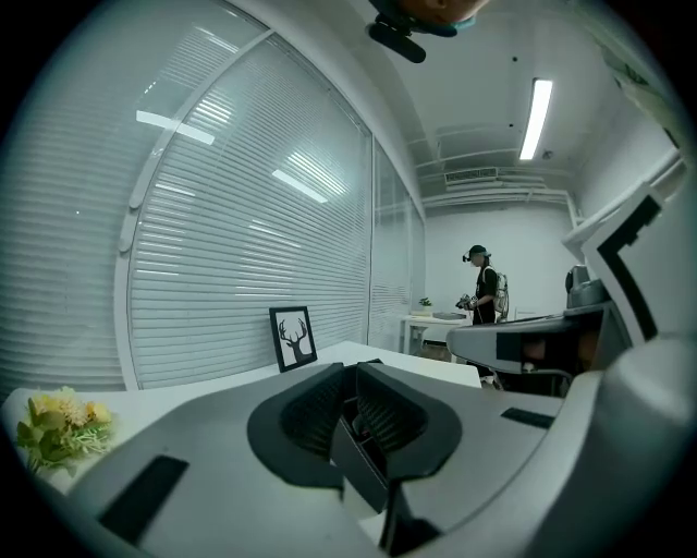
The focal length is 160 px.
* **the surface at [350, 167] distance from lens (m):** 0.92
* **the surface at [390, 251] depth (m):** 1.40
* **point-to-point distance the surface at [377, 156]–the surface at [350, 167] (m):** 0.59
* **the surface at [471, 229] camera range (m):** 2.61
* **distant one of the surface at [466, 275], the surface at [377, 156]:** surface at [466, 275]
